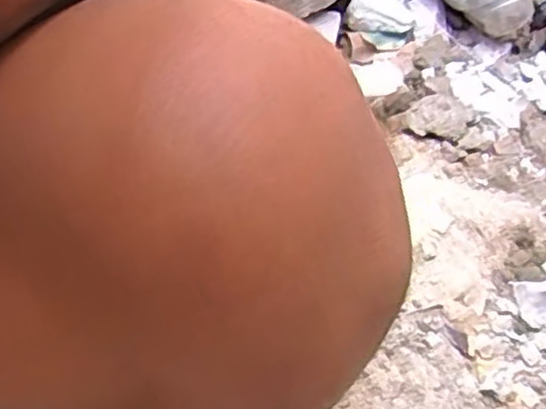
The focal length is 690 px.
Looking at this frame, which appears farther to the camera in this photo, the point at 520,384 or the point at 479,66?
the point at 479,66

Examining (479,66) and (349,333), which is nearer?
(349,333)

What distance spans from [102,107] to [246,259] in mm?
54

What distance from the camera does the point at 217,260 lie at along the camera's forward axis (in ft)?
0.529

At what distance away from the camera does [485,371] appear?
623 millimetres

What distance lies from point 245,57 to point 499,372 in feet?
1.704

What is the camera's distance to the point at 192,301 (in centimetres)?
16.3

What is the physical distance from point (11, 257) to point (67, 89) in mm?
48

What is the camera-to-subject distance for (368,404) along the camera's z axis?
592 millimetres

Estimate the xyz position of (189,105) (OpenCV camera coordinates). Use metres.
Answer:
(-0.021, -0.024, 0.168)

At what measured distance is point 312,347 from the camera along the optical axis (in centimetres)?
18.8

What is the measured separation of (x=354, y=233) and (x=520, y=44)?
737 millimetres

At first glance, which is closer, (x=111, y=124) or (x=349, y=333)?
(x=111, y=124)

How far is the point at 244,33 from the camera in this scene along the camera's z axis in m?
0.189

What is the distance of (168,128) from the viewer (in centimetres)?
16.6

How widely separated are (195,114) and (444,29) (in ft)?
2.427

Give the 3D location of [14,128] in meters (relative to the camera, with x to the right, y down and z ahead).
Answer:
(-0.071, -0.021, 0.183)

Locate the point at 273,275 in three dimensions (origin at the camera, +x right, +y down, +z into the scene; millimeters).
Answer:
(0, 17, 168)

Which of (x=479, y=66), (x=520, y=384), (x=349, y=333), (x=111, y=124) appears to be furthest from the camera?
(x=479, y=66)

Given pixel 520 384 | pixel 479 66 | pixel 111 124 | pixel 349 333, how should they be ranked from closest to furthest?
pixel 111 124
pixel 349 333
pixel 520 384
pixel 479 66

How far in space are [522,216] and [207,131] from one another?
61.8 cm

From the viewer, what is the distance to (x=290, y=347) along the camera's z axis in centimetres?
18.2

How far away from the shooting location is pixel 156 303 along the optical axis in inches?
6.57
